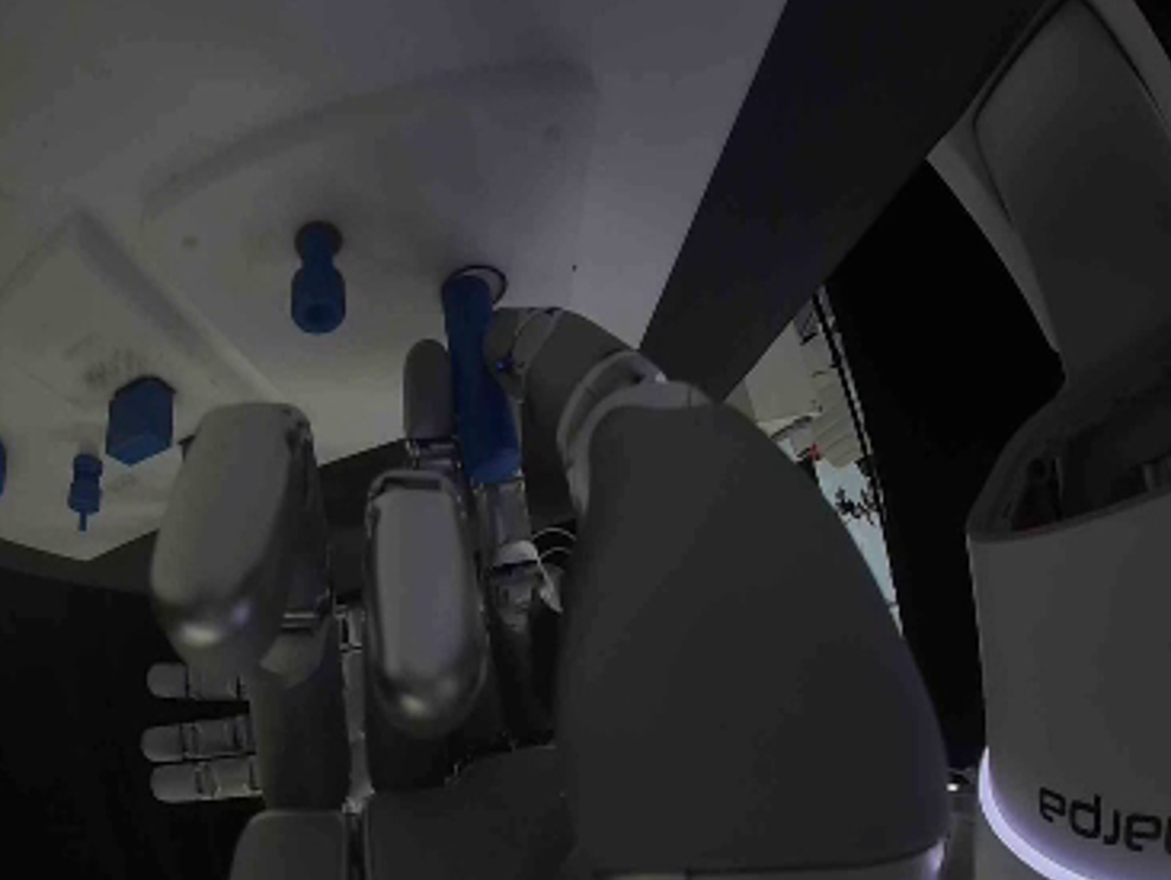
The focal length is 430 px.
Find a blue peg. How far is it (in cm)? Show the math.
Pixel: (311, 276)
Edge pixels: (318, 222), (318, 334)
Apparent size = 334 − 222 = 112 px
Physical size ≈ 2.4 cm
Depth = focal length × physical size ÷ apparent size = 430 × 2.4 ÷ 112 = 9.2 cm
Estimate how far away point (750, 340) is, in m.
0.27
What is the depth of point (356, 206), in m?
0.09
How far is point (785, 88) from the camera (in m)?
0.10
